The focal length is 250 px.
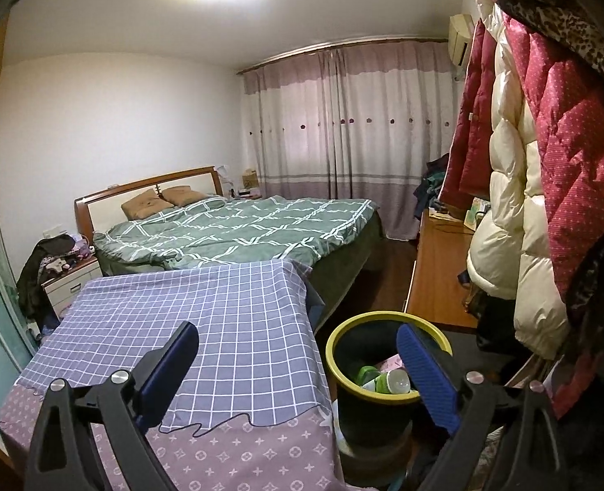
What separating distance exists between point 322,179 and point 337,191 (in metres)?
0.241

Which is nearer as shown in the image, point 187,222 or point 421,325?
point 421,325

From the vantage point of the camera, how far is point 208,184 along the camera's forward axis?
304.3 centimetres

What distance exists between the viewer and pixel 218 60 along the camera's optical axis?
2659mm

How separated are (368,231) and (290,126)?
6.652 ft

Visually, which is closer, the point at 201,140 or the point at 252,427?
the point at 252,427

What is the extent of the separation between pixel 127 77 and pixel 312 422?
3.205 meters

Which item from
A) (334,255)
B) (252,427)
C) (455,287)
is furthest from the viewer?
(334,255)

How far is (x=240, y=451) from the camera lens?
7.74 inches

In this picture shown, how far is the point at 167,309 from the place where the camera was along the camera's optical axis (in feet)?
1.554

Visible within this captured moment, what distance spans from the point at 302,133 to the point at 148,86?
2053 millimetres

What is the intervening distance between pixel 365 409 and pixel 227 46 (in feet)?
11.529

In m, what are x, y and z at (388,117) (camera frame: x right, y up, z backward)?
(1.007, 1.491, -2.535)

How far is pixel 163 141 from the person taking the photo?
241.8 centimetres

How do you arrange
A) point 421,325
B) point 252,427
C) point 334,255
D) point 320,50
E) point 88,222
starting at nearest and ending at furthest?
point 252,427, point 421,325, point 334,255, point 88,222, point 320,50

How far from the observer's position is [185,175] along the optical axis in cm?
271.2

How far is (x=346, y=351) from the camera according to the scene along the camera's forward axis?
47.5cm

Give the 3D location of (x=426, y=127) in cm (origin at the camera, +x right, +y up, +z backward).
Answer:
(141.4, 134.8, -240.1)

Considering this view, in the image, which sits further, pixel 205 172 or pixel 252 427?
pixel 205 172

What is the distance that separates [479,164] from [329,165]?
8.783 feet

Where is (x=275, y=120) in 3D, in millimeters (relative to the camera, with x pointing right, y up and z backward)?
(-359, 1743, -3192)

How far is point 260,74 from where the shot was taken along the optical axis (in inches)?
119.87

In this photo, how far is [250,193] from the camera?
3.565 metres
